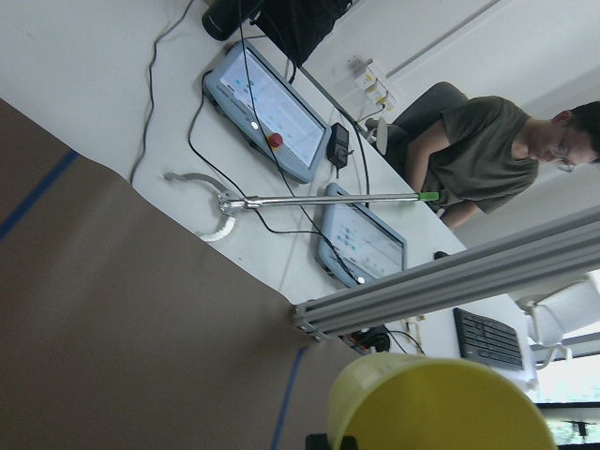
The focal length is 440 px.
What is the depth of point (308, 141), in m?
0.975
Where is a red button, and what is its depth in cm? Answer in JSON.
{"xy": [276, 140], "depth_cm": 86.2}
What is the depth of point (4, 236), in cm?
41.0
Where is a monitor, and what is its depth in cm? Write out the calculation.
Location: (296, 133)
Edge pixels: (220, 64), (318, 164)
Size in pixels = √((318 − 220)² + (164 − 64)²) = 140 px
Real size ≈ 28.6 cm
Depth = focal length × real size ÷ size in pixels = 440 × 28.6 ÷ 140 = 89.9 cm
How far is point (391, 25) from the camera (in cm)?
219.4
